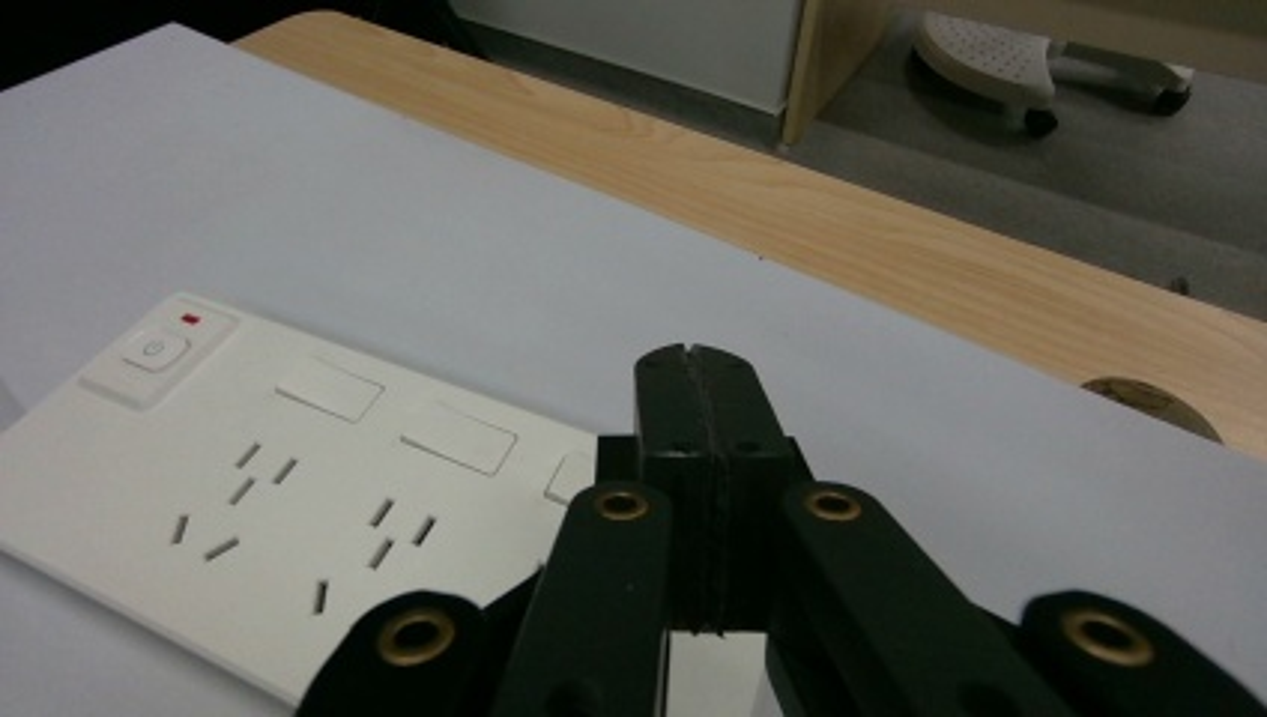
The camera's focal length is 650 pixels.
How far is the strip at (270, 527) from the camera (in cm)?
17.2
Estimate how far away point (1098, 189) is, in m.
1.324
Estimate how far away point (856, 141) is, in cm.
144.4
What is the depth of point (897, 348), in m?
0.229
